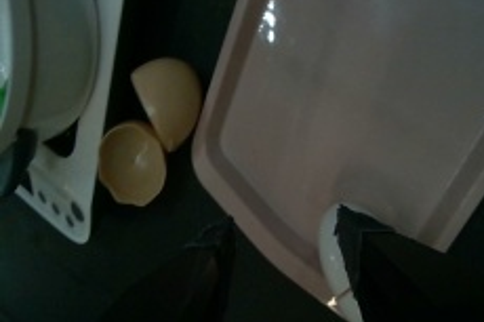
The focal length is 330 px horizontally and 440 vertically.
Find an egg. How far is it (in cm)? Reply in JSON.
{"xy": [169, 91], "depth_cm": 18.4}
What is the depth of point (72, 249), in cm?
28.0
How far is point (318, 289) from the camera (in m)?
0.20
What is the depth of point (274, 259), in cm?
20.4
